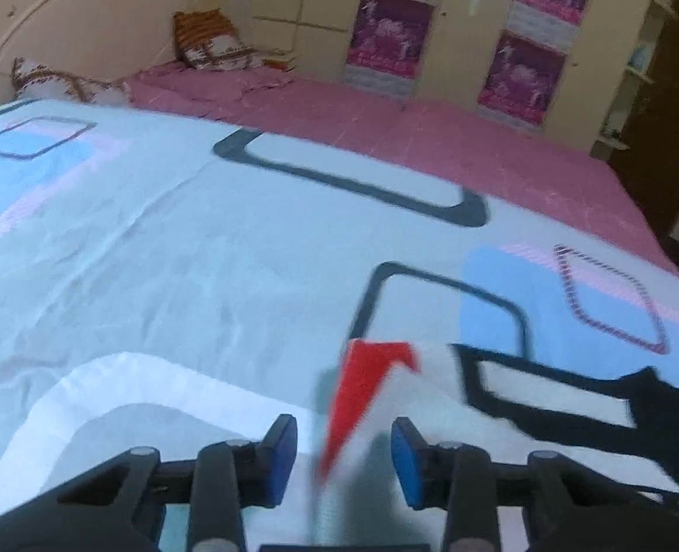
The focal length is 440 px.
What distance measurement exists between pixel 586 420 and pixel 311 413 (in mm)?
152

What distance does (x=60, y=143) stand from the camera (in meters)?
0.34

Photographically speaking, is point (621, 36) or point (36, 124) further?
point (621, 36)

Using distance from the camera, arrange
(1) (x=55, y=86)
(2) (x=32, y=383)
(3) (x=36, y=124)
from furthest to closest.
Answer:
(1) (x=55, y=86), (3) (x=36, y=124), (2) (x=32, y=383)

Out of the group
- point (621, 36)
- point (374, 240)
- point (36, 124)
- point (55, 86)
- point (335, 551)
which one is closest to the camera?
point (335, 551)

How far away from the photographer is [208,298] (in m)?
0.22

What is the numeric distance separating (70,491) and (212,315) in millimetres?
149

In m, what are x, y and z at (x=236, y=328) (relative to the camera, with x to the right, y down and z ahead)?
(-0.051, 0.025, 0.211)

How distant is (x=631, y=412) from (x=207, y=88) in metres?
1.51

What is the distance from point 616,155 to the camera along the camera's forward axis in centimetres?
252.6

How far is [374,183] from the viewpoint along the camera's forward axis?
0.38m

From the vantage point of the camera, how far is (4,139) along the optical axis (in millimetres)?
330

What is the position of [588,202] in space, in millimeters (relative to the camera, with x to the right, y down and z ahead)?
(784, -250, 1207)

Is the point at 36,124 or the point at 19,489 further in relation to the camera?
the point at 36,124

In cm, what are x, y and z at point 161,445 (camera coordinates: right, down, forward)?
(-7.1, 6.5, 15.3)

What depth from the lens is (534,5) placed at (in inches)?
71.64

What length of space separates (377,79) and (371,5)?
0.44m

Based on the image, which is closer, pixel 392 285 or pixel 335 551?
pixel 335 551

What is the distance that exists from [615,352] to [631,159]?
10.132 ft

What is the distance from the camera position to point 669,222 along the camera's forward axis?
271.3 centimetres

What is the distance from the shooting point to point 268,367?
0.644 feet

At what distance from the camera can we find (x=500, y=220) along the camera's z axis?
1.221ft

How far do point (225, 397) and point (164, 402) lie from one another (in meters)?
0.03
